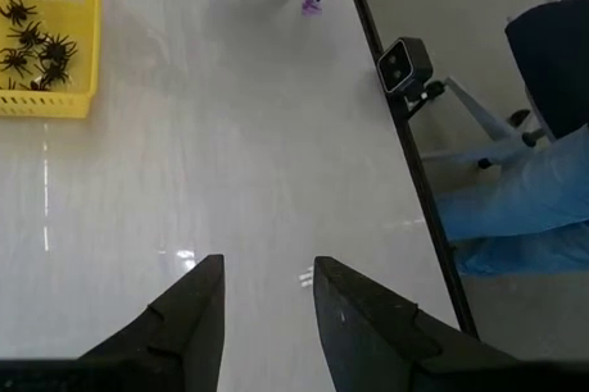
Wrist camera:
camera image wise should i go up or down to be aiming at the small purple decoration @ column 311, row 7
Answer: up
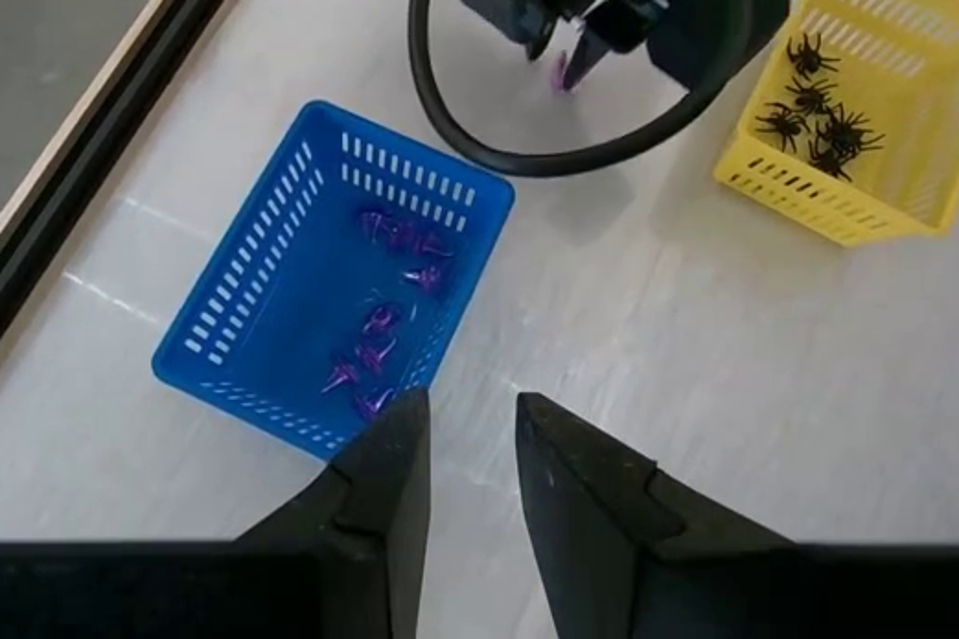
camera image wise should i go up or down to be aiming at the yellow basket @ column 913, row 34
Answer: up
